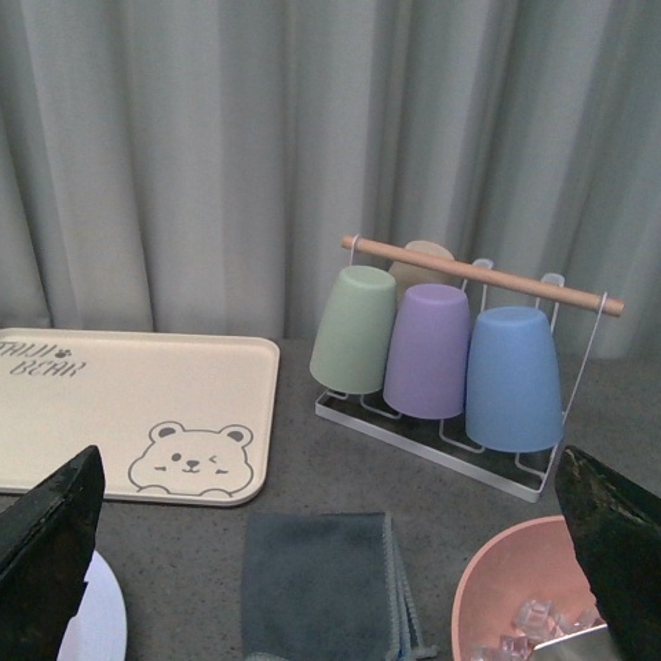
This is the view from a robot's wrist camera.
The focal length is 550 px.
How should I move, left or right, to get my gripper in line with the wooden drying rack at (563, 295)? Right.
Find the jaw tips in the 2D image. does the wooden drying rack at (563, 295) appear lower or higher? Higher.
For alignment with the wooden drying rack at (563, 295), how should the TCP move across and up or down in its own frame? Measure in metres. 0.232 metres to the right, then 0.128 metres down.
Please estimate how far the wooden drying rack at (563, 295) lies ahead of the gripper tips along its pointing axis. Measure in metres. 0.337 metres.
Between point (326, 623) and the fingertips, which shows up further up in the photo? The fingertips.
